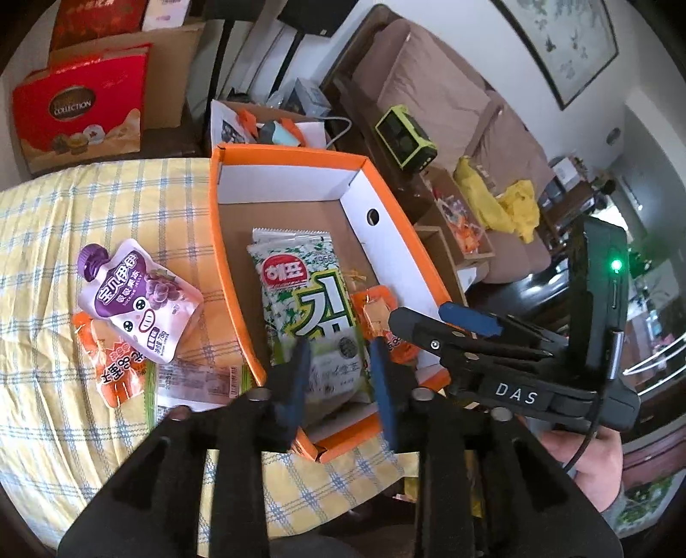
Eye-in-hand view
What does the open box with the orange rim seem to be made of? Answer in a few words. Cardboard
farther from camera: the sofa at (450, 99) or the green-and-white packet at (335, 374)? The sofa.
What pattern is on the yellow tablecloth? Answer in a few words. A plaid check pattern
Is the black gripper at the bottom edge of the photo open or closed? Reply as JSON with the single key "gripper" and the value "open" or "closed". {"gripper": "open"}
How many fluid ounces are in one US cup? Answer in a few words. 8 fluid ounces
